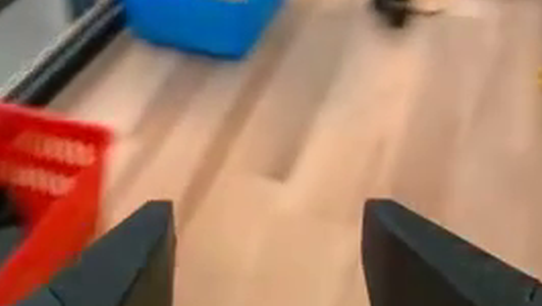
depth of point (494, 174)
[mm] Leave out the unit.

412

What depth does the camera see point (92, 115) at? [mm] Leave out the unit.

452

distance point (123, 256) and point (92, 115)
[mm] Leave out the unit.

387

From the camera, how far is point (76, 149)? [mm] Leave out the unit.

354

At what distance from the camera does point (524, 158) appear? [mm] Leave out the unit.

422

